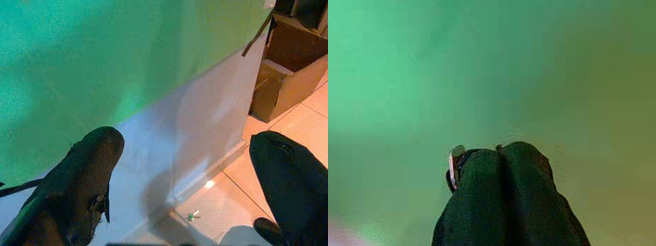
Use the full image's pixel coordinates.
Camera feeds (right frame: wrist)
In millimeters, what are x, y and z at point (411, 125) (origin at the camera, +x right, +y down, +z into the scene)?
(-40, 1, 138)

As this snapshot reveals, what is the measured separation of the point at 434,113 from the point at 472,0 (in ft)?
0.18

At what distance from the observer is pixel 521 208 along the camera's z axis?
0.06 m

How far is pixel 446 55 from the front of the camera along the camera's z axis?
105 mm

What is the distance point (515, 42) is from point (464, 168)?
0.04 metres

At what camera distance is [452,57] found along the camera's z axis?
0.10 meters

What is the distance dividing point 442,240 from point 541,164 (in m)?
0.04

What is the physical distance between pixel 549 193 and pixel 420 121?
8.3 centimetres

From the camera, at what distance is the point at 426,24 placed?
0.10 metres

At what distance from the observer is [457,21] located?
0.10 metres

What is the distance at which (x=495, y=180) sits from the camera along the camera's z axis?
0.241 feet

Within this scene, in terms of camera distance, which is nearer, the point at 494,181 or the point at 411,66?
the point at 494,181

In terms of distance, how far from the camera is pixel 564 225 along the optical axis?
0.200 ft

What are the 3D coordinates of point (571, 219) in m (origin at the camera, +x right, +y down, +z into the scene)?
(0.018, 0.022, 0.065)

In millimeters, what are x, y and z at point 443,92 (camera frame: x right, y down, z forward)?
(-20, -13, 117)

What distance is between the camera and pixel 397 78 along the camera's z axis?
122 mm

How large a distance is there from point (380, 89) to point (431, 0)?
0.181 feet

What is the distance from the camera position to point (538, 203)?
2.56 inches
